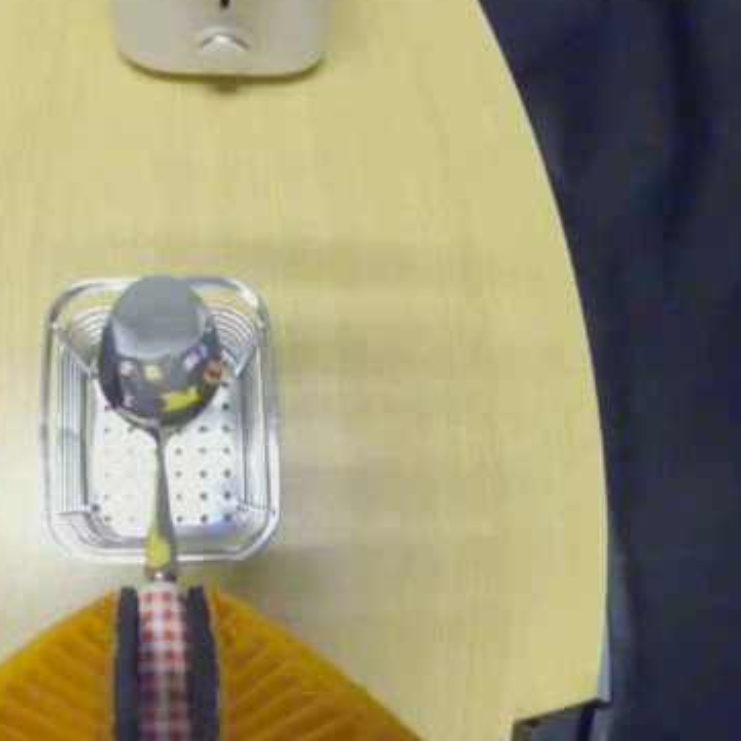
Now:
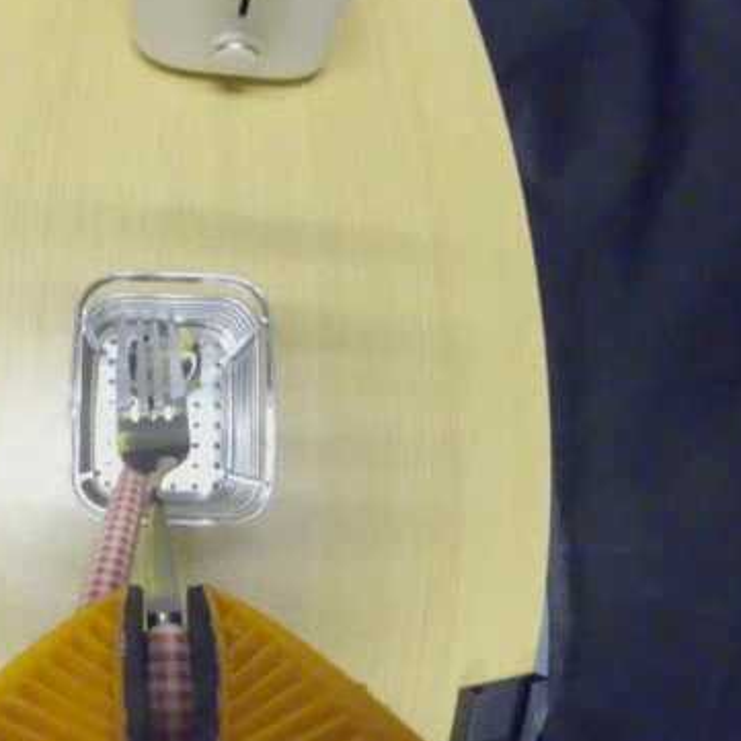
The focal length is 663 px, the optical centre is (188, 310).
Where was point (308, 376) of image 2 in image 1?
[327, 393]
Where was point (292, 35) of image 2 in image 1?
[281, 25]
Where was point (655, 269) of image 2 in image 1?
[693, 261]
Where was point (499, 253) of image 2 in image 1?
[528, 245]
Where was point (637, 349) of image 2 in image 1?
[681, 347]
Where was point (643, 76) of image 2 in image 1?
[659, 60]
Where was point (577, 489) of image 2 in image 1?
[630, 498]
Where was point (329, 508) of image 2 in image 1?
[358, 535]
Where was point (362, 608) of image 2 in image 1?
[400, 644]
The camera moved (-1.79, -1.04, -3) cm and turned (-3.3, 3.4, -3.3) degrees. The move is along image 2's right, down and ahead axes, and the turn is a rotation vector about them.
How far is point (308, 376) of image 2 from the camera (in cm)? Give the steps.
Same point in image 1: (327, 393)
Lens distortion: too large to triangulate
Depth ≈ 34.5 cm
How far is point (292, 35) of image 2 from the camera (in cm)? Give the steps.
Same point in image 1: (281, 25)
Lens distortion: too large to triangulate
Depth ≈ 34.6 cm
